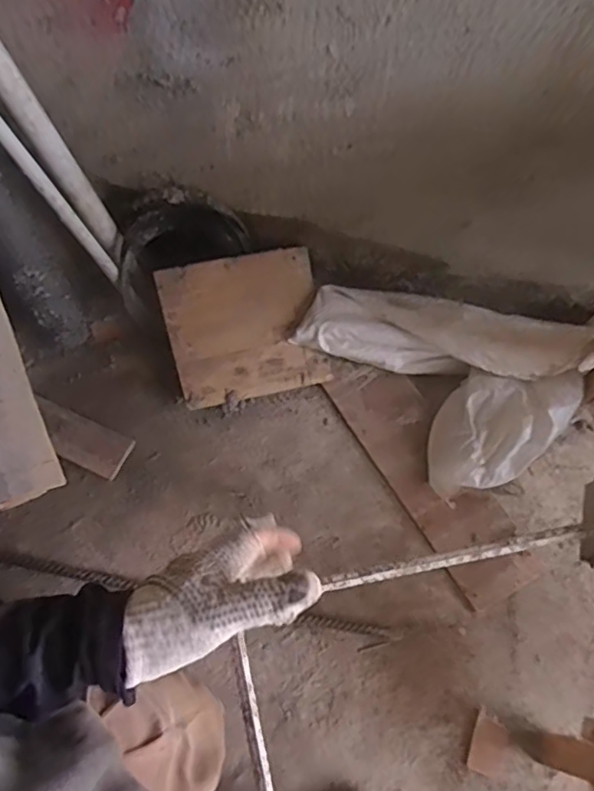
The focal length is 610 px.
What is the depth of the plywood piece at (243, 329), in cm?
146.4
